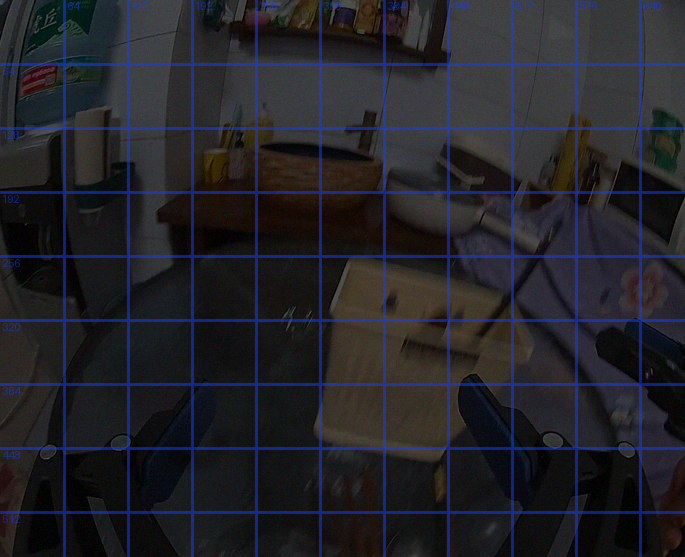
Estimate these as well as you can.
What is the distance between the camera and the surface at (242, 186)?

90.4 cm.

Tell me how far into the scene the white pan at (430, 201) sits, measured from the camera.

70.5 cm.

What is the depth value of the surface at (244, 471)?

21.8 cm.

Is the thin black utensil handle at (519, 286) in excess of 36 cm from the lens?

No.

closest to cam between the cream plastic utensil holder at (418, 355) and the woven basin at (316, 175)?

The cream plastic utensil holder.

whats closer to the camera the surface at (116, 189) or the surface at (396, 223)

The surface at (116, 189).

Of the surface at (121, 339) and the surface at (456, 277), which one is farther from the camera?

The surface at (456, 277).

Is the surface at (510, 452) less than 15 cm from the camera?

Yes.

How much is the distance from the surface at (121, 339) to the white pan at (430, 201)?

69.1 cm.

